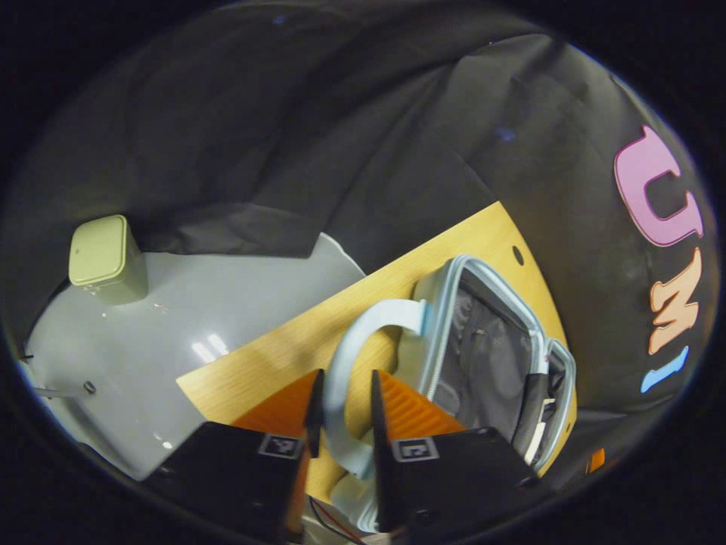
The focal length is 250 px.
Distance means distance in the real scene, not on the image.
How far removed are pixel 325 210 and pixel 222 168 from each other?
0.423 metres

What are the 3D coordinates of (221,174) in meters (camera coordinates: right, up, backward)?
(-0.364, 0.291, -0.501)

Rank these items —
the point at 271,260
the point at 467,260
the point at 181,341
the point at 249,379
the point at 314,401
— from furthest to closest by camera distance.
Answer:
the point at 271,260 → the point at 181,341 → the point at 467,260 → the point at 249,379 → the point at 314,401

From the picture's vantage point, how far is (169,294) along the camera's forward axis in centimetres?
68.9

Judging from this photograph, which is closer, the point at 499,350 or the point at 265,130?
the point at 499,350

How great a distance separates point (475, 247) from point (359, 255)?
2.423 feet

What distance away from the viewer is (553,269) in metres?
0.541

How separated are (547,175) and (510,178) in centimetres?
11.4

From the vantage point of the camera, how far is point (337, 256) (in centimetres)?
117.6

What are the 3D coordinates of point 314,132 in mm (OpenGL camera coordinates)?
(-120, 407, -516)

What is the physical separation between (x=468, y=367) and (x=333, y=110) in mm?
634

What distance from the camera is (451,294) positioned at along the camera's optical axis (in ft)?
0.594

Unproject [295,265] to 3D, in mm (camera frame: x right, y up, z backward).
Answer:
(-299, 37, -1039)

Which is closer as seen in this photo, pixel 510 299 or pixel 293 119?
pixel 510 299

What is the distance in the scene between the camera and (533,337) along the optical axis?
25.7cm

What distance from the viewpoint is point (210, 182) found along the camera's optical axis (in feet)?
1.659

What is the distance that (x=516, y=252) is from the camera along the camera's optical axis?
0.518 m

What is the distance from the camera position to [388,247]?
966mm

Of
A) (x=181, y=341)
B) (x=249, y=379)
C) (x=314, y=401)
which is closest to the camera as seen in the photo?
(x=314, y=401)

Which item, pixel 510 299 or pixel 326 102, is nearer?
pixel 510 299

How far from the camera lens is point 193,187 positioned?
0.483 metres

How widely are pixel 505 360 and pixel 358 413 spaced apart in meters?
0.183

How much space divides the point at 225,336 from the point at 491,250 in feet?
2.916
